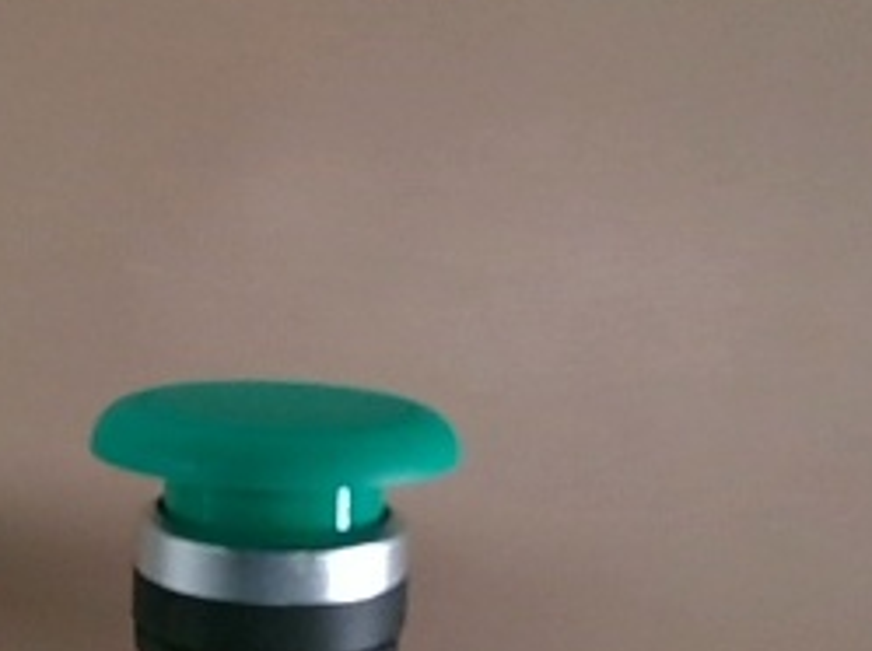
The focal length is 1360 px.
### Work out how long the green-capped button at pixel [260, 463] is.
38 mm

